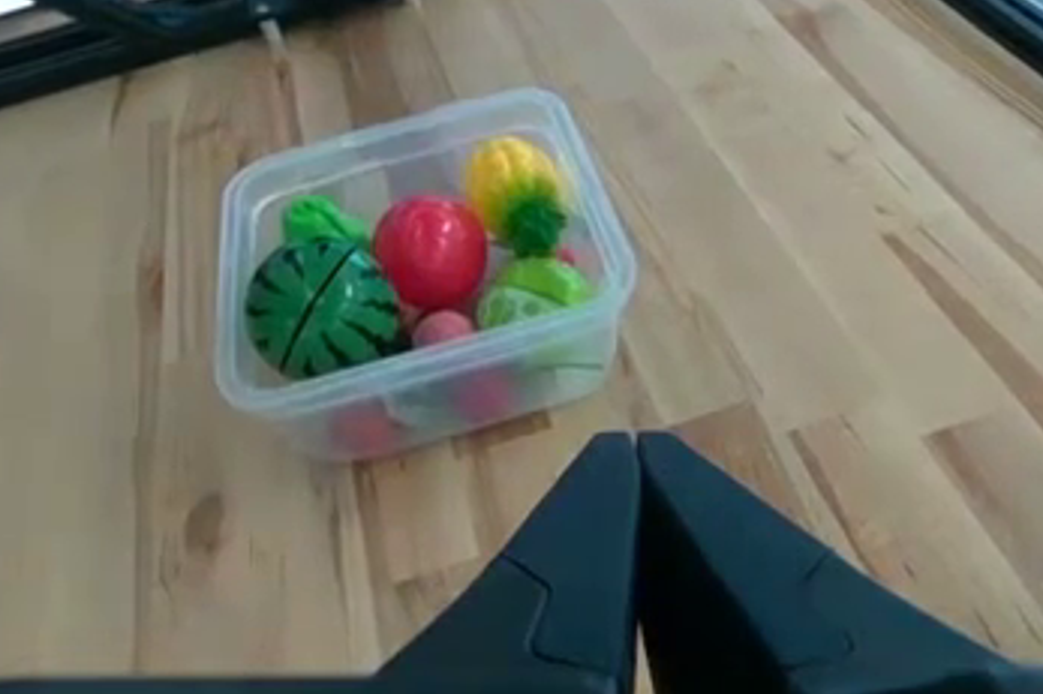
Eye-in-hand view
Operator: Of right or left, which half of the picture contains the green striped melon ball?
Robot: left
Operator: Which of the yellow lemon or the tupperware would a wiper moving upward from the image's bottom border reach sooner?
Robot: the tupperware
Operator: If the green striped melon ball and the yellow lemon were swept rightward together in the camera's view, which of the yellow lemon or the green striped melon ball would be at the back, liable to be bumped from behind?
Robot: the green striped melon ball
